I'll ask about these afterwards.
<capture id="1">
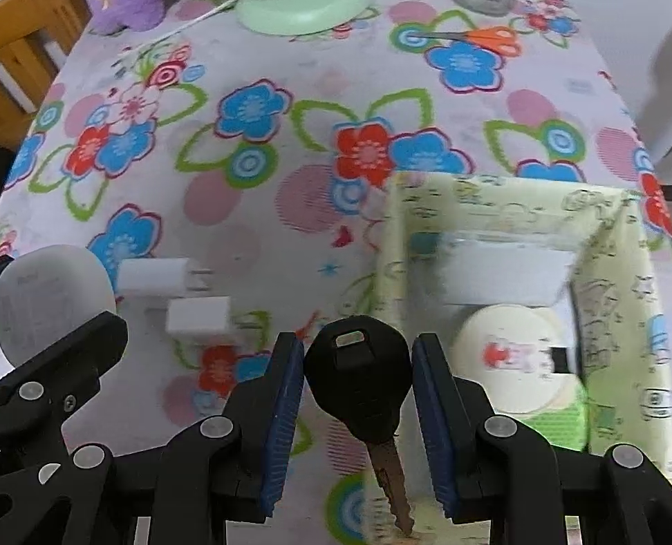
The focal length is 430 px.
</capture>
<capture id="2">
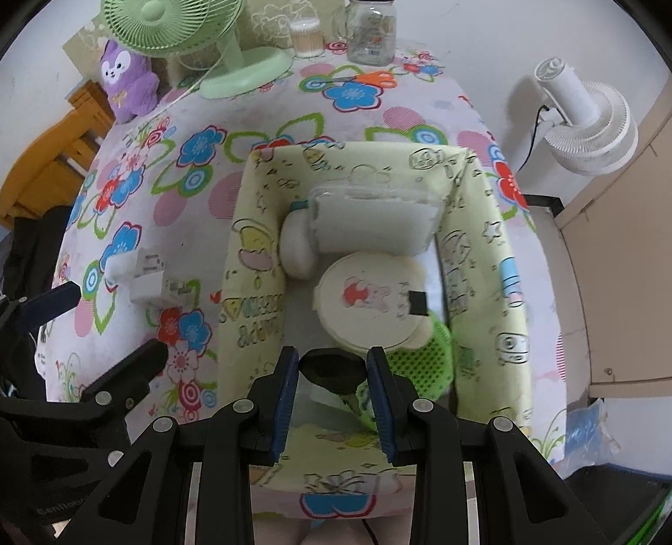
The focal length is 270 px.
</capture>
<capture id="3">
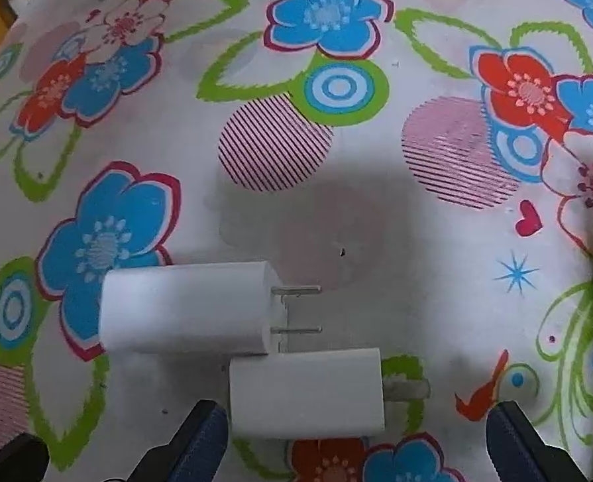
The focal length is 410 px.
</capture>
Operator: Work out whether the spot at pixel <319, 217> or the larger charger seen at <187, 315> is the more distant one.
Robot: The spot at pixel <319, 217>
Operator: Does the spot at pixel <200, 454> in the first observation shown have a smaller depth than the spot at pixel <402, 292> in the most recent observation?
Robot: Yep
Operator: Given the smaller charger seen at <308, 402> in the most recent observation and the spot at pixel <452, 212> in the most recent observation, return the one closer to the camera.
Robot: The smaller charger seen at <308, 402> in the most recent observation
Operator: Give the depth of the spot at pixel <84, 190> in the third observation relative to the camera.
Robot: 19.7 cm
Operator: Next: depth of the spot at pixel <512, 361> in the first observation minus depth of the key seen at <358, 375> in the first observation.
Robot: 11.4 cm
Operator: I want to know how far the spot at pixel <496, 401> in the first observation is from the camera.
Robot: 22.0 cm
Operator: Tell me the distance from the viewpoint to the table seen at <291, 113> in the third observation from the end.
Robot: 38.0 cm
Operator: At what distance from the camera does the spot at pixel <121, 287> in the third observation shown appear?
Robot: 12.3 cm
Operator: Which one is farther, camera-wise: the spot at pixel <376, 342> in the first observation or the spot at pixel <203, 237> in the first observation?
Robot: The spot at pixel <203, 237> in the first observation
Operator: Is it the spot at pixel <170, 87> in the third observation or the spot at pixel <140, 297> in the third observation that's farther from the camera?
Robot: The spot at pixel <170, 87> in the third observation
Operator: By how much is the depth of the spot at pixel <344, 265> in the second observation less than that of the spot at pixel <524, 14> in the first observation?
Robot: 23.1 cm
